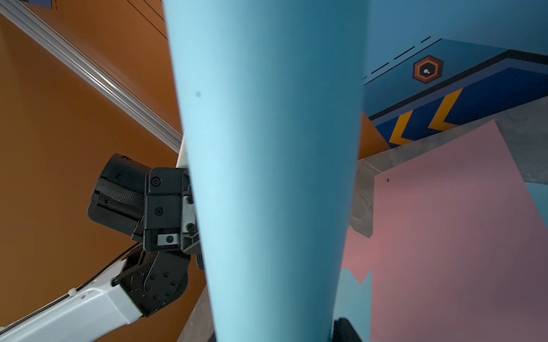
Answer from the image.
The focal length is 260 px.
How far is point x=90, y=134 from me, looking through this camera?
I'd estimate 31.8 inches.
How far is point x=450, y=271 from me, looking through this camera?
I'd estimate 12.2 inches.
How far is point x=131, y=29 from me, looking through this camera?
I'd estimate 25.4 inches.
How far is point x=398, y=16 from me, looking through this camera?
I'd estimate 15.5 inches.
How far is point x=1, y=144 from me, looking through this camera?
I'd estimate 27.2 inches.
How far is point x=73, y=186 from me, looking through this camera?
I'd estimate 29.6 inches.
